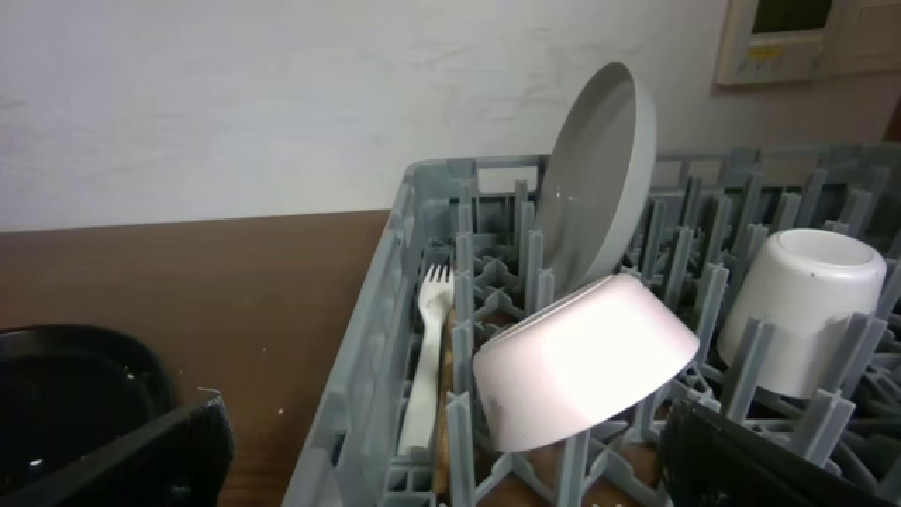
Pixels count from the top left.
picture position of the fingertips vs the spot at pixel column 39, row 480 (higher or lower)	Higher
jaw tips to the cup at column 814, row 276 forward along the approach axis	150 mm
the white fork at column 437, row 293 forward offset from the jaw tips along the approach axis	225 mm
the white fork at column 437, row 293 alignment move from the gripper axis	Left: 8 mm, down: 99 mm
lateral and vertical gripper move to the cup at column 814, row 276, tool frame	Right: 201 mm, down: 45 mm
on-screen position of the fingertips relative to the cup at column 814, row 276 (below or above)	Below
